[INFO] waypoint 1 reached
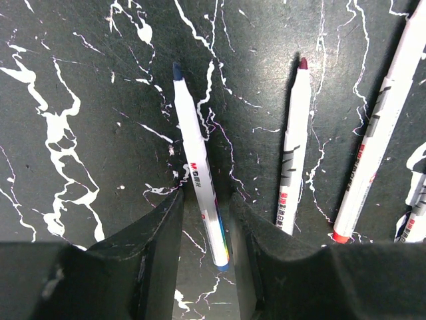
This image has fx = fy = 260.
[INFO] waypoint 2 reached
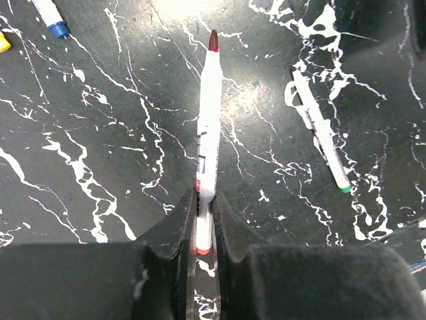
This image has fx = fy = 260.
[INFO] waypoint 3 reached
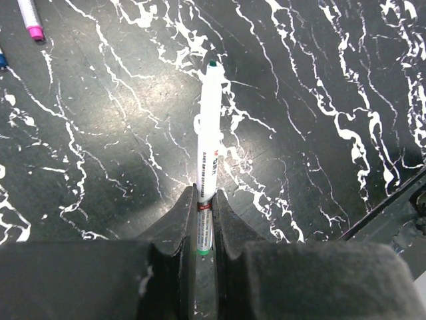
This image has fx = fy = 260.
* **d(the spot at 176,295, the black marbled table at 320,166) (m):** 0.275
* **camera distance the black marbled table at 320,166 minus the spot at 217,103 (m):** 0.199
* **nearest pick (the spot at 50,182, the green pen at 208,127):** green pen at 208,127
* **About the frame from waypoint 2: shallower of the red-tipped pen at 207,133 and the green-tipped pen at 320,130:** red-tipped pen
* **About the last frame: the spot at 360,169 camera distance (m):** 0.320
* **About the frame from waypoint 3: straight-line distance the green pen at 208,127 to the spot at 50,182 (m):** 0.181
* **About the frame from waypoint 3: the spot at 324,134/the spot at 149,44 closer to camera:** spot at 149,44
